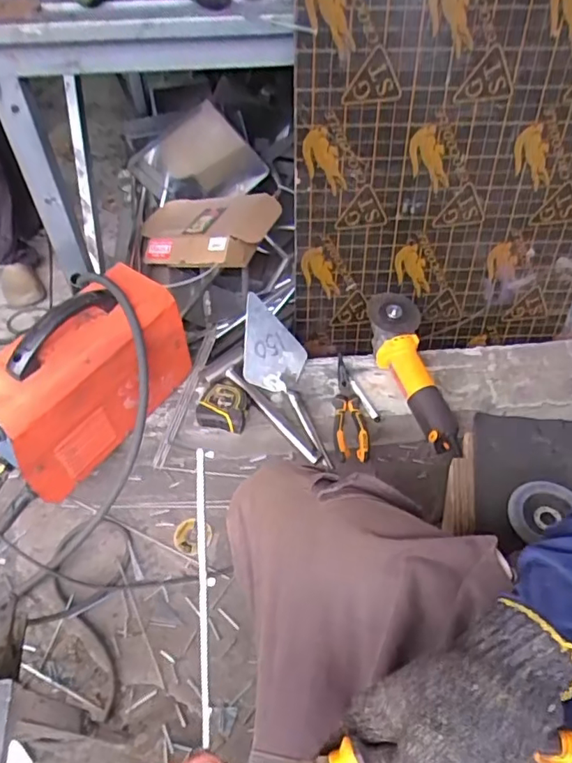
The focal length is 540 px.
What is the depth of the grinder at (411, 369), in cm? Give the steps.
Edges: (384, 293), (439, 454)
Physical size parallel to the image plane ≈ 29.4 cm
Size in pixels = sqrt((439 - 384)^2 + (454 - 293)^2) = 170 px
Depth = focal length * physical size / size in pixels = 540 * 29.4 / 170 = 93.4 cm
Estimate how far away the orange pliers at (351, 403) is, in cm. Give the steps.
Edges: (341, 356), (341, 461)
Physical size parallel to the image plane ≈ 18.1 cm
Size in pixels = 461 - 356 = 105 px
Depth = focal length * physical size / size in pixels = 540 * 18.1 / 105 = 93.1 cm
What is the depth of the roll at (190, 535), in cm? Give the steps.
Edges: (173, 536), (212, 536)
Physical size parallel to the image plane ≈ 6.6 cm
Size in pixels = 212 - 173 = 39 px
Depth = focal length * physical size / size in pixels = 540 * 6.6 / 39 = 91.4 cm
